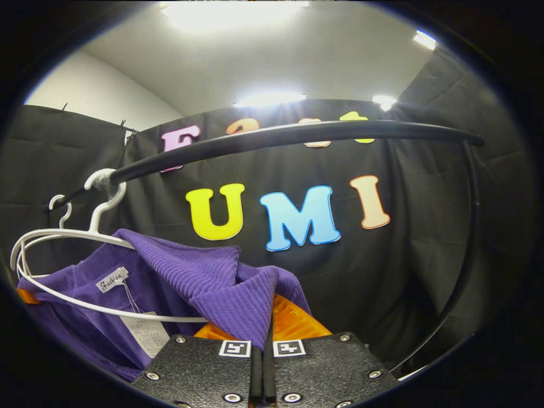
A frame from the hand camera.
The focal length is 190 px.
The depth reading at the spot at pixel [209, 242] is 973mm.
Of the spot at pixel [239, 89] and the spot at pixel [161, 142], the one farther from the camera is the spot at pixel [239, 89].
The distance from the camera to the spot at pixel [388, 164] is 1070mm.
